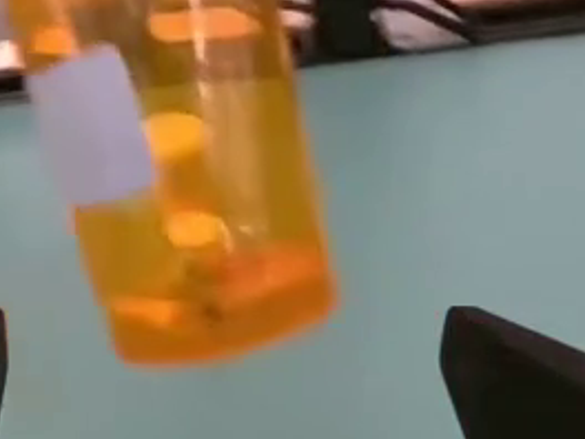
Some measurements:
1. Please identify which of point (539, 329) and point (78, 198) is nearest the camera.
point (78, 198)
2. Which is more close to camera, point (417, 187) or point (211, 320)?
point (211, 320)
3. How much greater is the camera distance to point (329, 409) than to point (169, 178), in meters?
about 0.234 meters
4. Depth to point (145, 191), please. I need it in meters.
about 0.098 meters
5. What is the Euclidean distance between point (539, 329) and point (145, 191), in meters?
about 0.296 meters
